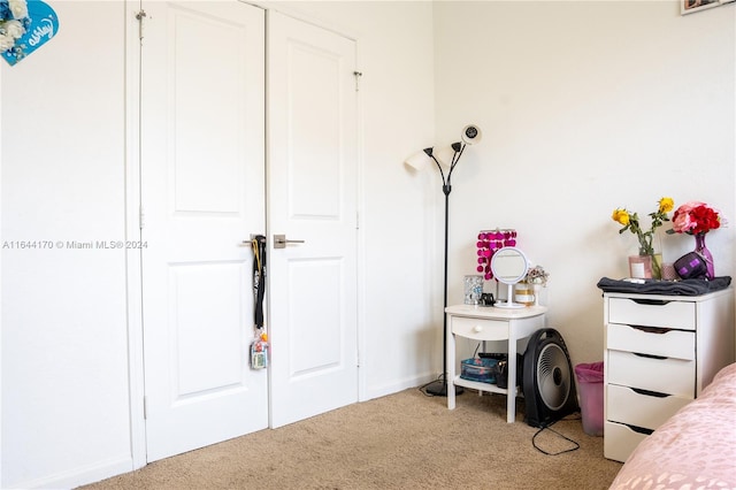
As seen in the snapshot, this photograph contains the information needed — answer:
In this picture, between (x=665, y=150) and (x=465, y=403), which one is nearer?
(x=665, y=150)

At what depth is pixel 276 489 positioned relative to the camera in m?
1.88

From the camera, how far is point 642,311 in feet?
6.75

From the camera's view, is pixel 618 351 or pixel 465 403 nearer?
pixel 618 351

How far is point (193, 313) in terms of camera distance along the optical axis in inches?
89.7

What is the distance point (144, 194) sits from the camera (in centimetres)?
212

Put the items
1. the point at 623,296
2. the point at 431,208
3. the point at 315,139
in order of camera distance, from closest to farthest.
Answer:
the point at 623,296 < the point at 315,139 < the point at 431,208

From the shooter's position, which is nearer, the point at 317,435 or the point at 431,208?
the point at 317,435

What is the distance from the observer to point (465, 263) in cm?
328

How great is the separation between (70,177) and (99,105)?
32 cm

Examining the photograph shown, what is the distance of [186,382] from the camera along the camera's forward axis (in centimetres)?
225

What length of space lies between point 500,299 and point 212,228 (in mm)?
1749

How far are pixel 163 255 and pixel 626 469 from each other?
74.3 inches

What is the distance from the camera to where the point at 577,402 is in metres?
2.76

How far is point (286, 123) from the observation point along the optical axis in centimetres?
261

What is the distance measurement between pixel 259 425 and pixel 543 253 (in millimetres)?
1825

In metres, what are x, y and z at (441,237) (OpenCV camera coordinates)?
(0.50, -0.05, 3.40)

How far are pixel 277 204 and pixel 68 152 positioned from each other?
0.95 metres

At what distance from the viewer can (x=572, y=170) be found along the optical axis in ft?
9.13

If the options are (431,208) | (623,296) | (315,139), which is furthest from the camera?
(431,208)

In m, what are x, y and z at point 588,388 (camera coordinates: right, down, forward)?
(1.05, 0.68, 2.38)

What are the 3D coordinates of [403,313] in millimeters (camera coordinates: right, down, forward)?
(225, 439, 3201)

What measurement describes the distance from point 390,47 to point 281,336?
75.2 inches
